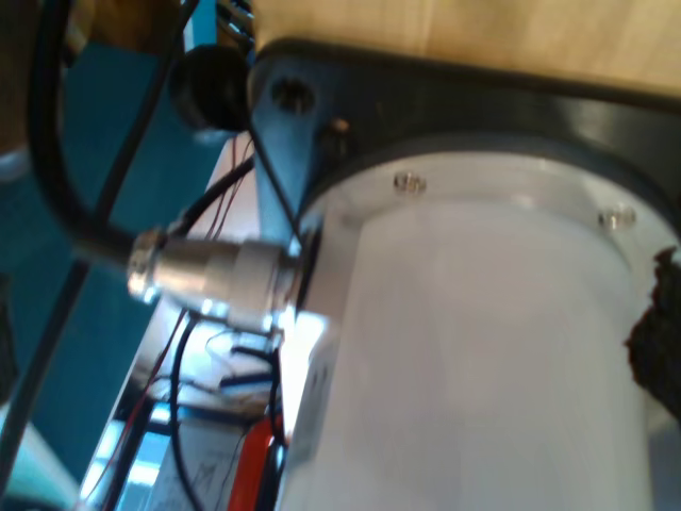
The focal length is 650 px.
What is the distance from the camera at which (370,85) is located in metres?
0.168

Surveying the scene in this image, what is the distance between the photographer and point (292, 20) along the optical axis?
16.4cm

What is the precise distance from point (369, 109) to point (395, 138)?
0.53 inches

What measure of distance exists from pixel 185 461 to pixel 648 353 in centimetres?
251.6

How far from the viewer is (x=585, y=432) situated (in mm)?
136

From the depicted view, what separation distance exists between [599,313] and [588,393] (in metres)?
0.023

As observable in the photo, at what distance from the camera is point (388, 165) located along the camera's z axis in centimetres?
17.1

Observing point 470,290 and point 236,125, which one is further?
point 236,125

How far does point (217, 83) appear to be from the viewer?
18.4 cm

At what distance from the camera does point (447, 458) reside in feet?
0.422

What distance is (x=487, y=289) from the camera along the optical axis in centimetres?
15.1

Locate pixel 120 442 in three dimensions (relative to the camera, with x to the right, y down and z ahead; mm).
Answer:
(-789, 664, 2373)

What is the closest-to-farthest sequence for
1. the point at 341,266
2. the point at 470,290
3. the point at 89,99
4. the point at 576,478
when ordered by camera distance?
1. the point at 576,478
2. the point at 470,290
3. the point at 341,266
4. the point at 89,99

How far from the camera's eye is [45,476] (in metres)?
0.603

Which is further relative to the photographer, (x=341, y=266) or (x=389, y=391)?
(x=341, y=266)

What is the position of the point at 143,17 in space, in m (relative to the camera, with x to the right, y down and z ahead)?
(-0.415, -0.515, 1.391)

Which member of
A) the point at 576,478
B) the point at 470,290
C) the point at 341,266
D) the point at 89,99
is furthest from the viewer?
the point at 89,99

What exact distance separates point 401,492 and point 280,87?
0.107 metres

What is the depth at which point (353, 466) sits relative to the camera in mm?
135

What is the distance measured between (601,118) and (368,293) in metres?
0.072

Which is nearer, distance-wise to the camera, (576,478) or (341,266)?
(576,478)

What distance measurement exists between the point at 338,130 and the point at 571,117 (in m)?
0.061

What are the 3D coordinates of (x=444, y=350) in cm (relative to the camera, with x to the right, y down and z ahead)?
(2.3, 2.0, 14.3)
